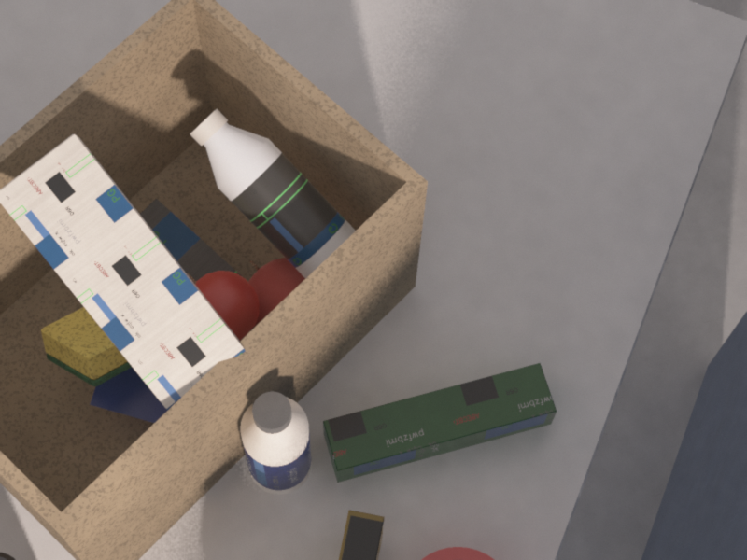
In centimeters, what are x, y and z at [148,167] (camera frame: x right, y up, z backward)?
(-20.5, 10.3, -136.4)

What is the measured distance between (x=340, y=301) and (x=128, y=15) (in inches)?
17.17

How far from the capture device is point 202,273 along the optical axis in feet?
4.294

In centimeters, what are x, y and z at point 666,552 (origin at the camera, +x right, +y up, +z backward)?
(37.8, -35.1, -192.6)

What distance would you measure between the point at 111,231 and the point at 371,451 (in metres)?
0.315

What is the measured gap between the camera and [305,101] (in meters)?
1.188

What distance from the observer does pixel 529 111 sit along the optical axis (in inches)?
56.10

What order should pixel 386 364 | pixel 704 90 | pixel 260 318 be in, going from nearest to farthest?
1. pixel 260 318
2. pixel 386 364
3. pixel 704 90

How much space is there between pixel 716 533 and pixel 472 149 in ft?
1.650

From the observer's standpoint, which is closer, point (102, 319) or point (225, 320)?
point (102, 319)

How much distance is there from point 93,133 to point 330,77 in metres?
0.284

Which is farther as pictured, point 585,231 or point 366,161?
point 585,231

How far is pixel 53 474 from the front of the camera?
4.206ft

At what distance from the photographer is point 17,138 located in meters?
1.159

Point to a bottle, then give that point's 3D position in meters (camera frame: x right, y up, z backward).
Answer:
(273, 194), at (-0.080, 0.068, -1.191)

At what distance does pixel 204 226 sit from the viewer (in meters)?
1.371

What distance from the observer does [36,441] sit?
1293 mm

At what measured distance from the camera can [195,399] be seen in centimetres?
108.3
